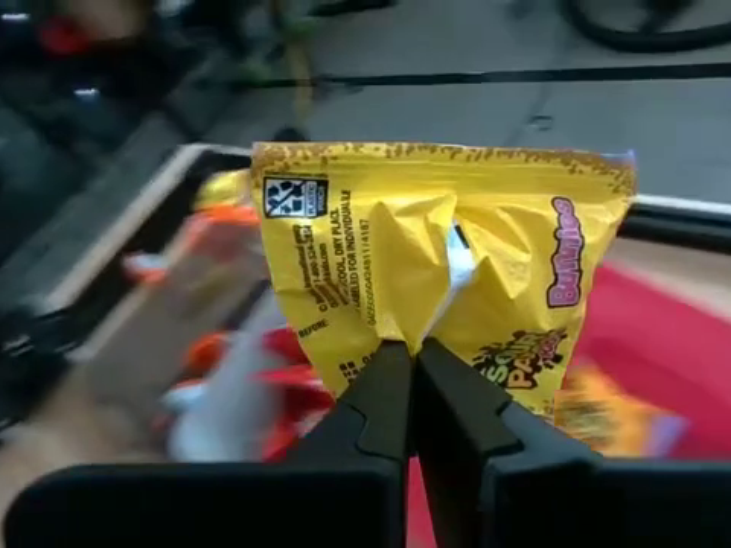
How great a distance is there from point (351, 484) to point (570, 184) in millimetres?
93

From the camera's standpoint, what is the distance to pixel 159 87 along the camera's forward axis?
2512 millimetres

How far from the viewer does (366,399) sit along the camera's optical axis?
0.075 metres

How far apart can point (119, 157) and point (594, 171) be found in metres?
3.792

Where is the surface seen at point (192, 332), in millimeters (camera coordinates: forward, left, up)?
(505, 176, -60)

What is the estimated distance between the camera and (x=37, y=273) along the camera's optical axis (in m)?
2.903

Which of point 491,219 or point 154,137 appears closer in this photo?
point 491,219

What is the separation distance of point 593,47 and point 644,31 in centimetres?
18.3

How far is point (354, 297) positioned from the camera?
0.104 metres

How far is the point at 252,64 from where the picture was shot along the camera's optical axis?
9.943 feet

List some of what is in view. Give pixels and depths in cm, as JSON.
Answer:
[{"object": "yellow candy packet", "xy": [443, 261], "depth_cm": 9.9}]

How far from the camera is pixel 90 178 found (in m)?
3.363

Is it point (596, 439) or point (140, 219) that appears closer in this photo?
point (596, 439)

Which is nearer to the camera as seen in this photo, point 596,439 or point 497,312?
point 497,312

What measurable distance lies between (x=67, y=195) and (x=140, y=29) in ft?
5.611

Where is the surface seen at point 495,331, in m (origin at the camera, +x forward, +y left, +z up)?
(0.108, -0.029, -0.013)

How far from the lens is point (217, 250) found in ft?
1.649

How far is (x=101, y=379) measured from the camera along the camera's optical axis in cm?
44.0
